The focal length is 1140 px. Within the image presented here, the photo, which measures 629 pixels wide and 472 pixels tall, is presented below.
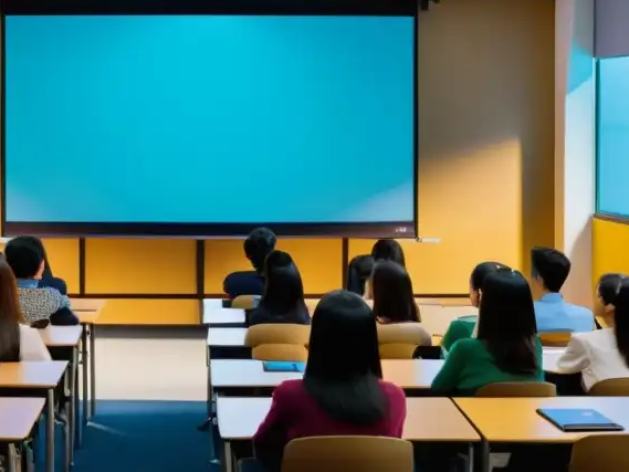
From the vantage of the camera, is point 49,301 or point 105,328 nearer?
point 49,301

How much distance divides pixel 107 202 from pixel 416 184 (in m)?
2.51

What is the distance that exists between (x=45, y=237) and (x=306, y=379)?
620 centimetres

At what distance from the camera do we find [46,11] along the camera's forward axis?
29.9 feet

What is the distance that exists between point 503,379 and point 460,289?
5.35m

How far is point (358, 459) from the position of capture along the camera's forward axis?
3.19 m

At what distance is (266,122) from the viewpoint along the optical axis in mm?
9222

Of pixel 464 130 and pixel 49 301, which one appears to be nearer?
pixel 49 301

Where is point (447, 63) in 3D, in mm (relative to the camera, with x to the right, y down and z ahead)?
(1097, -1434, 9579)

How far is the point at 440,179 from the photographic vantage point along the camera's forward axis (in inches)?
379

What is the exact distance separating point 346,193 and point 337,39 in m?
1.25

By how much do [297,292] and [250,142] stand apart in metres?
3.67

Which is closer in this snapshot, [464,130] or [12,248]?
[12,248]

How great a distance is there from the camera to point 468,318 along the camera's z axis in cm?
532

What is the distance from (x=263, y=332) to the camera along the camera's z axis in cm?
540

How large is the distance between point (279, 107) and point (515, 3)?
217 cm

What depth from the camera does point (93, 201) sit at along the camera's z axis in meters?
9.23

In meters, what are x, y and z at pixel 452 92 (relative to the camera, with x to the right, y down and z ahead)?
(1.14, -1.20, 9.60)

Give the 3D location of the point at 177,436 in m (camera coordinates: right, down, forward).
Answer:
(-0.75, 1.10, 6.28)

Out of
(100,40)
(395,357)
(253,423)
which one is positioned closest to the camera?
(253,423)

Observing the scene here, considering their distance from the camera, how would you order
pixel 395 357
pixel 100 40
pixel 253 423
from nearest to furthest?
1. pixel 253 423
2. pixel 395 357
3. pixel 100 40

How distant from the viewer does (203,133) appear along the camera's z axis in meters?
9.20

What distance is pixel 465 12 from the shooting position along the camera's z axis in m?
9.58
